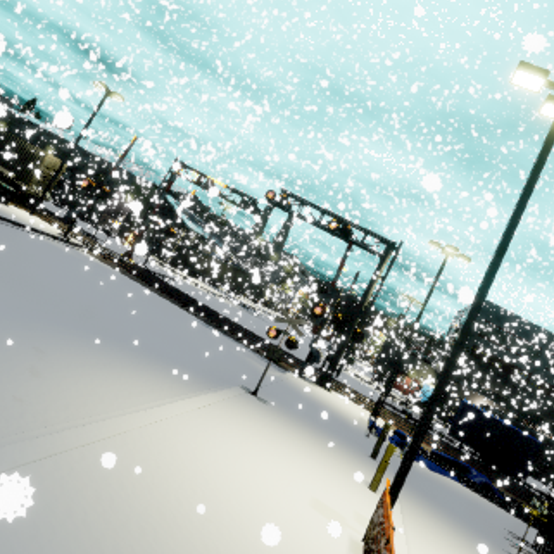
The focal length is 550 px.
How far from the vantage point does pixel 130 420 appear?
32.6 ft

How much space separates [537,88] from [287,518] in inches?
389

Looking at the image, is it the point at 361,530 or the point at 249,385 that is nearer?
the point at 361,530

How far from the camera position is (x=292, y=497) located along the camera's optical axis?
11.0m

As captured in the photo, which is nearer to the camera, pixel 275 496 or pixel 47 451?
pixel 47 451

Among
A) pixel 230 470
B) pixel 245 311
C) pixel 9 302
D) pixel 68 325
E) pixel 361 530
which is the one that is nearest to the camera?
pixel 230 470

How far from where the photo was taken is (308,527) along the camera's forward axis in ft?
32.9

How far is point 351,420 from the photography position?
25158 mm

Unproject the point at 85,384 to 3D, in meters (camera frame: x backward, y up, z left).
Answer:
(-11.45, -1.98, 3.80)

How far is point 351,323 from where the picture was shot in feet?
103

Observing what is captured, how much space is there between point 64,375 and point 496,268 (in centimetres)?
873

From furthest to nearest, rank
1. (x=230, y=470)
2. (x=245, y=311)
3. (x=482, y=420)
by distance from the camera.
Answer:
1. (x=245, y=311)
2. (x=482, y=420)
3. (x=230, y=470)

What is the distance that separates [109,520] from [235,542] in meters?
1.96

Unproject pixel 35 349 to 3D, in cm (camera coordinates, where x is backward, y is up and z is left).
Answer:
(-1174, -137, 497)

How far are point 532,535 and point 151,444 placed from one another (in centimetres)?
1903

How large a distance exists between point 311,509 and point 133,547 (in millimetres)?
5105

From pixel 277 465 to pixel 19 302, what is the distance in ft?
25.1

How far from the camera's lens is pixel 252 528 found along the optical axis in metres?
8.69

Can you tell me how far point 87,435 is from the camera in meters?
8.33

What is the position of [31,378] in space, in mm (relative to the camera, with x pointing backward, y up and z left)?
(-10124, -1672, 4307)

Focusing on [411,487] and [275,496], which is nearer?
[275,496]

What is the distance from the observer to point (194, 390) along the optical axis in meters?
15.9

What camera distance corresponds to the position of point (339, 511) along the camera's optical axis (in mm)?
11784
